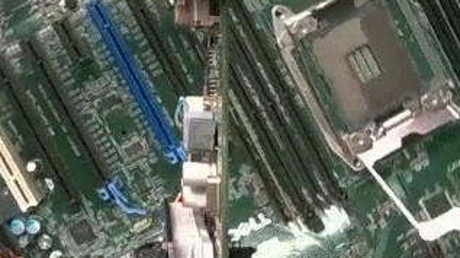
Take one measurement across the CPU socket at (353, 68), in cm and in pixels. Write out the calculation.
Physical span ≈ 6.5 cm
Endpoints: (301, 96), (404, 42)
Apparent span = √((404 - 301)² + (96 - 42)²) = 116 px
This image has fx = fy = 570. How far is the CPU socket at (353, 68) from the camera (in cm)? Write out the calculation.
Distance = focal length × physical span / apparent span = 570 × 6.5 / 116 = 31.9 cm
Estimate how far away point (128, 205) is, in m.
0.316
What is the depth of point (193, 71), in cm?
31.6
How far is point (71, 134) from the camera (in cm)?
31.3
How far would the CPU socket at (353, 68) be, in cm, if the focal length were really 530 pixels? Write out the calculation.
Distance = focal length × physical span / apparent span = 530 × 6.5 / 116 = 29.7 cm
